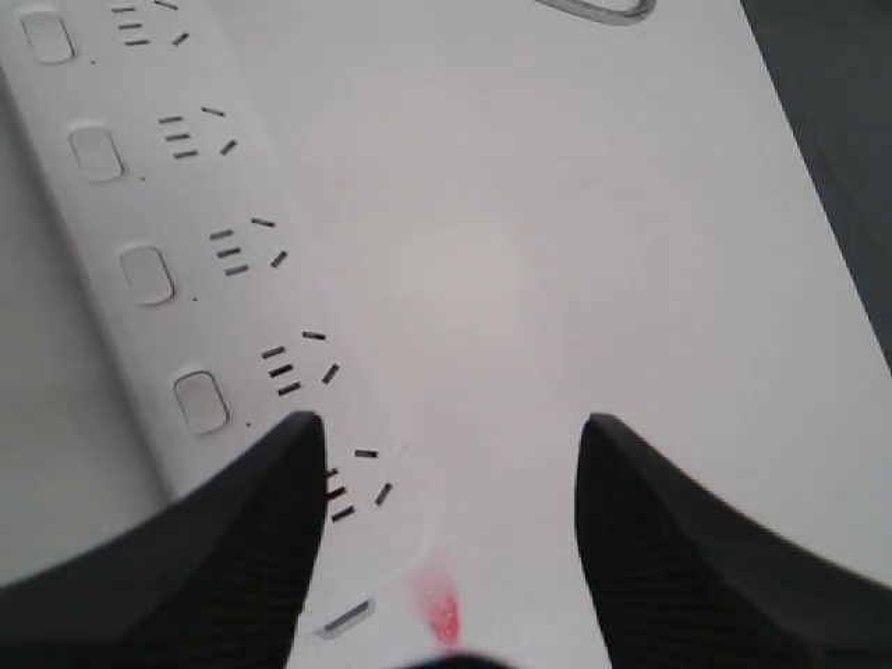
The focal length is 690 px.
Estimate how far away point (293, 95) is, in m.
0.289
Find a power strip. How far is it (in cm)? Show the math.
Position in the image: (193, 250)
Edge pixels: (111, 349), (313, 260)
Size in the image = sqrt((313 - 111)^2 + (349 - 260)^2) = 221 px
Real size ≈ 6.8 cm
Depth = focal length * real size / size in the image = 690 * 6.8 / 221 = 21.2 cm
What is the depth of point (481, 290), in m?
0.302
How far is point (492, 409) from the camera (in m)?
0.288
